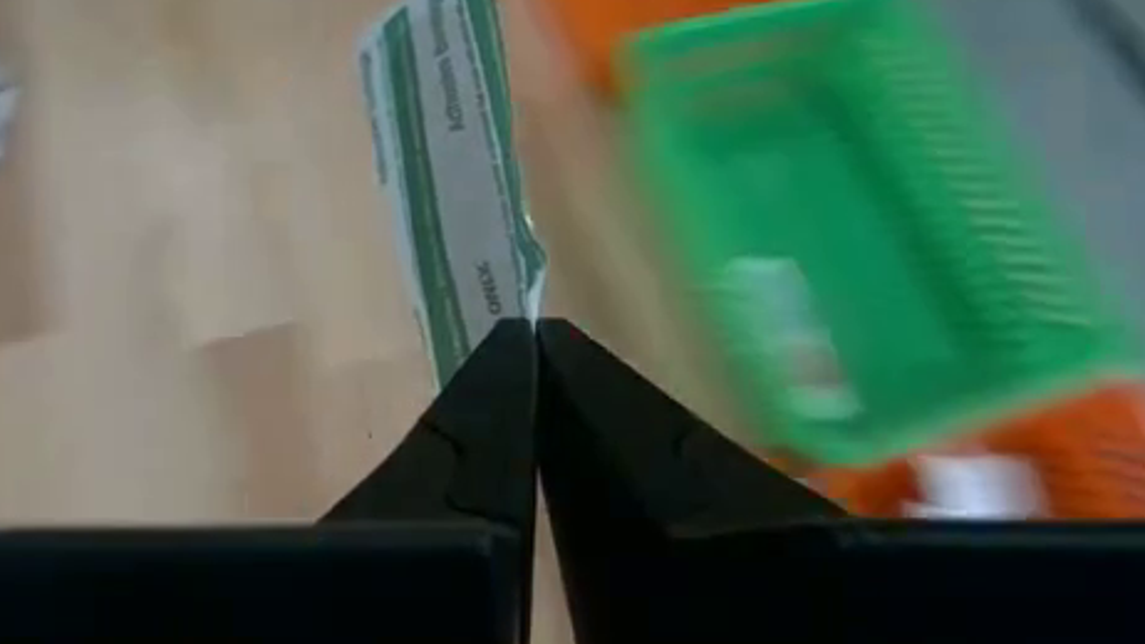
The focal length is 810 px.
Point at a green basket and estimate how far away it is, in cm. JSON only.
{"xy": [910, 310], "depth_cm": 29.9}
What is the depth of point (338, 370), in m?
0.278
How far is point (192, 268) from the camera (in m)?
0.289
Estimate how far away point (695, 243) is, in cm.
27.3
